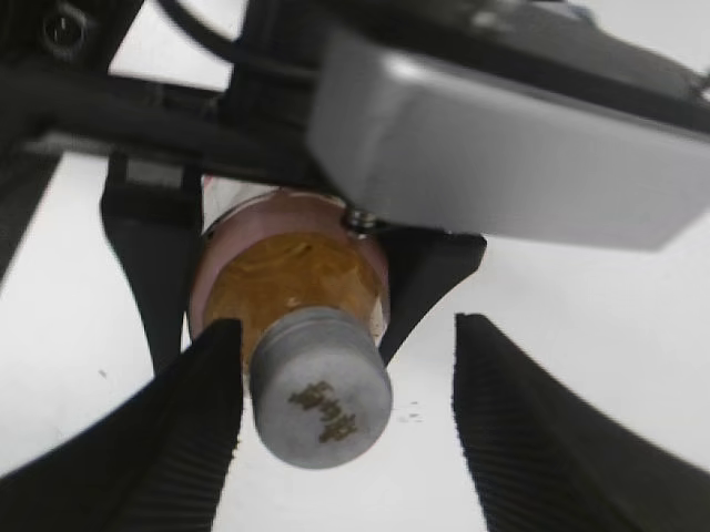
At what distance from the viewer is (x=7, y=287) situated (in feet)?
0.971

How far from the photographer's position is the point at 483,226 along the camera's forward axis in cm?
8.0

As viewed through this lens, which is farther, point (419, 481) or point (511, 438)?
point (419, 481)

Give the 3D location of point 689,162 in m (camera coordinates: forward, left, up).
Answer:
(0.081, -0.049, 0.012)

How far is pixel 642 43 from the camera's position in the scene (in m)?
0.337

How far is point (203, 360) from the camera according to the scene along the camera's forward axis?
0.096m

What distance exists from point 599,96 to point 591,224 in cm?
2.0

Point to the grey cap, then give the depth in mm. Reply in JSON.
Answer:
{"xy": [323, 388], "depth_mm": 106}

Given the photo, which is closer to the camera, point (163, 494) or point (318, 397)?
point (163, 494)

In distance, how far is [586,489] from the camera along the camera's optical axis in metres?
0.062

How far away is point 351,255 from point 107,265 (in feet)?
0.689

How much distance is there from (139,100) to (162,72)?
17.4 cm

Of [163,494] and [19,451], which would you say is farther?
[19,451]

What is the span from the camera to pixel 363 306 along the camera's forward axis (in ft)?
0.470

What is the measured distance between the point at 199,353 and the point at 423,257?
0.077 m

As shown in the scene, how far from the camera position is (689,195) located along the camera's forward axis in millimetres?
85

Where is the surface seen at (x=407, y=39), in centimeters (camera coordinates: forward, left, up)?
(6.7, -0.6, 2.5)

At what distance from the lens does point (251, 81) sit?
122 mm
